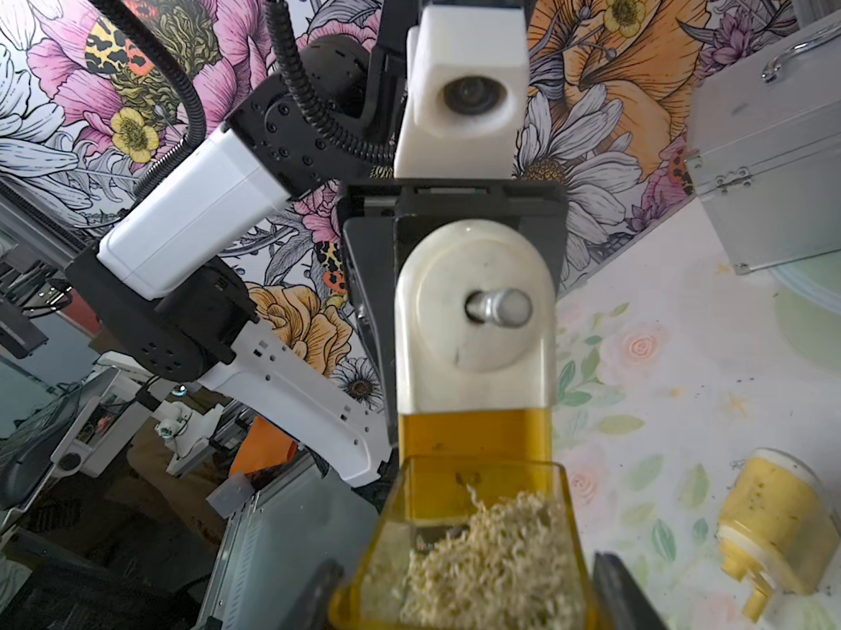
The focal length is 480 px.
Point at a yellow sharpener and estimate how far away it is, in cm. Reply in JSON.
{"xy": [777, 521], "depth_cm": 31.8}
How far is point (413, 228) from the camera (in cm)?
19.0
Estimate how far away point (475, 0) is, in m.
0.139
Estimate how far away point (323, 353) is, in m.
0.818
